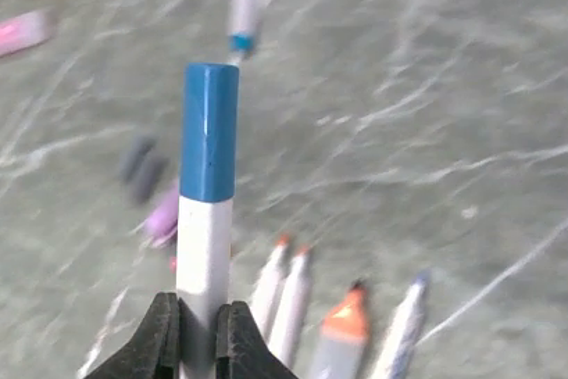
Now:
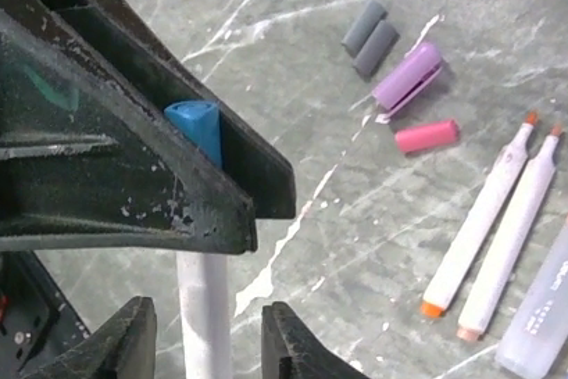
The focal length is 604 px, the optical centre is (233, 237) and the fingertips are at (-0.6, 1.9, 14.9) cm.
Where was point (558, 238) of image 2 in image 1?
[318, 345]
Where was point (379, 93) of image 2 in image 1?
[154, 219]
